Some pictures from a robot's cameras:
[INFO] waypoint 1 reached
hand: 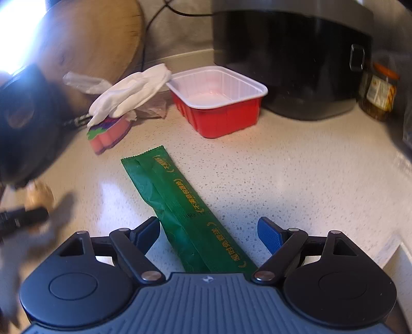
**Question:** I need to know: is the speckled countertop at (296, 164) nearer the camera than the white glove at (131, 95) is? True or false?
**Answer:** True.

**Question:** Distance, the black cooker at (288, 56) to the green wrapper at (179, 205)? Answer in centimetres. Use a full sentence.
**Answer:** A string stretched from the black cooker at (288, 56) to the green wrapper at (179, 205) would measure 23.5 centimeters.

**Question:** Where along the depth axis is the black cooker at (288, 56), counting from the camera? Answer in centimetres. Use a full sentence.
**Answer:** Relative to the camera, the black cooker at (288, 56) sits at a depth of 20.8 centimeters.

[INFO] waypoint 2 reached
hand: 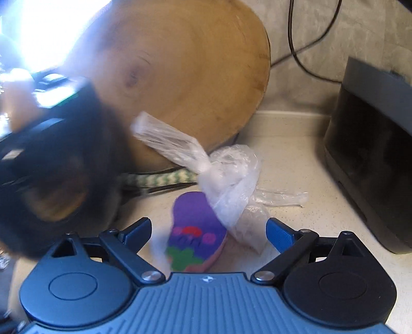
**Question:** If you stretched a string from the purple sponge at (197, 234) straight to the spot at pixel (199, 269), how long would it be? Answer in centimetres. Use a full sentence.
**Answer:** The purple sponge at (197, 234) and the spot at pixel (199, 269) sit about 3.9 centimeters from each other.

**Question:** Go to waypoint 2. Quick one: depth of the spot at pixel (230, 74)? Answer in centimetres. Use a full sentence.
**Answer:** The picture puts the spot at pixel (230, 74) at a depth of 22.4 centimeters.

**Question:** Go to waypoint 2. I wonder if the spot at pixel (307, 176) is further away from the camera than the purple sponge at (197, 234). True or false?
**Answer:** True.

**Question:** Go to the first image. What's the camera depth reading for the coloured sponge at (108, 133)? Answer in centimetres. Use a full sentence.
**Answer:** Relative to the camera, the coloured sponge at (108, 133) sits at a depth of 25.7 centimeters.

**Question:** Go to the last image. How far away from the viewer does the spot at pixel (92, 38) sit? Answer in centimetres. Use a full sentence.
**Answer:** From the lens, the spot at pixel (92, 38) is about 20.6 centimeters away.

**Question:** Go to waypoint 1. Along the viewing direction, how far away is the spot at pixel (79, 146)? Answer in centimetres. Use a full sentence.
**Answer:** The range from the camera to the spot at pixel (79, 146) is 29.4 centimeters.

